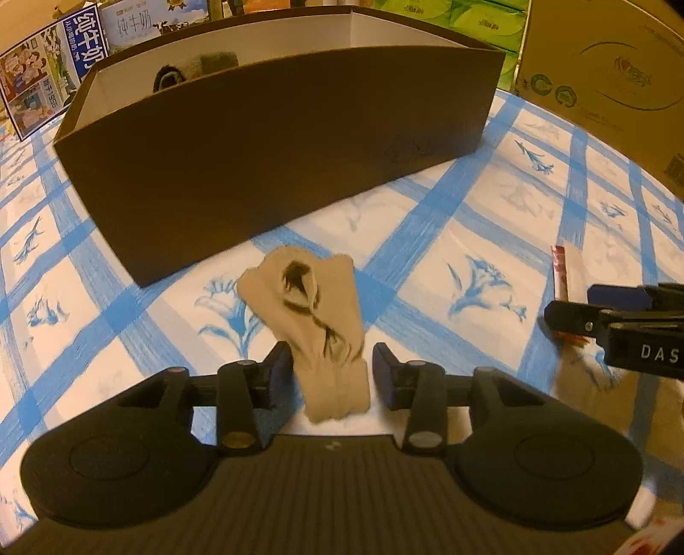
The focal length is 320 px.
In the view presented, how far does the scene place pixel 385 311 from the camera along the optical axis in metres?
0.185

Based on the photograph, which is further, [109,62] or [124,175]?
[109,62]

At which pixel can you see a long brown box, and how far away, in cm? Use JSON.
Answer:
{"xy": [278, 150], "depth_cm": 17.6}

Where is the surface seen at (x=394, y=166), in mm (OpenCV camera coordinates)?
(50, -84, 245)

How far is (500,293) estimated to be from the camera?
19.3 centimetres

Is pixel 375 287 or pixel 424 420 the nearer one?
pixel 424 420

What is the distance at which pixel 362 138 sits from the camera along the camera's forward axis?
20.5 cm

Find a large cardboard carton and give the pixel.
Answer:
[607,73]

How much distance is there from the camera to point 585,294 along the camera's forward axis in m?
0.180

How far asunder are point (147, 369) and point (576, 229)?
36.1 cm

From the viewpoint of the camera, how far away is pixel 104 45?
44.6 centimetres

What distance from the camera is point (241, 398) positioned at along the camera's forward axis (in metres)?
0.079

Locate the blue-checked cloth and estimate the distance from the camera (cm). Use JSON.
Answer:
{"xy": [470, 239], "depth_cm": 22.1}

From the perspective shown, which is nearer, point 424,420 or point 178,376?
point 424,420

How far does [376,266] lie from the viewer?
20.5 cm

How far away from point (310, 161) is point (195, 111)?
0.277ft

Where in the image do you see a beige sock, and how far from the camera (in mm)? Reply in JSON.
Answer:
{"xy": [316, 299], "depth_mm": 158}

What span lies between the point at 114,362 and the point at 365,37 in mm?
453

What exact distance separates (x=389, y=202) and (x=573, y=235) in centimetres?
17.9

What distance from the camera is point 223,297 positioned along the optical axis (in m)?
0.189

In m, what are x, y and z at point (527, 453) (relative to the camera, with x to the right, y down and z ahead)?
(0.040, 0.038, 0.048)
